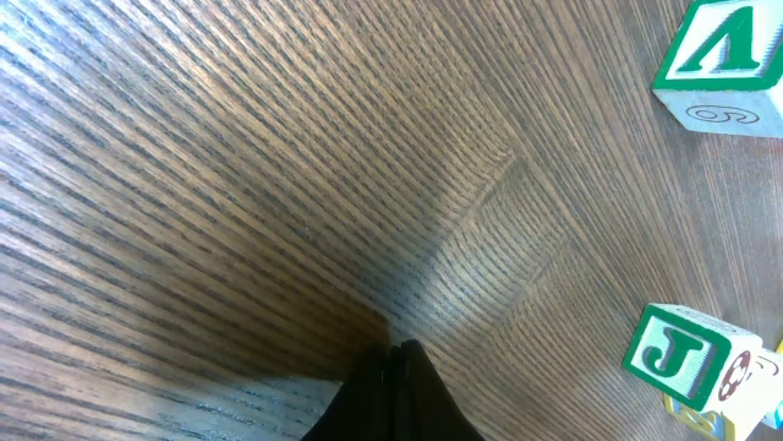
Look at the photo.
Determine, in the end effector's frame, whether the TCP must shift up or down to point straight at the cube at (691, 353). down
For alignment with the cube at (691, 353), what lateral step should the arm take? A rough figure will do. 11 cm right
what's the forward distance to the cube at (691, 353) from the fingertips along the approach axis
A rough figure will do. ~4 cm
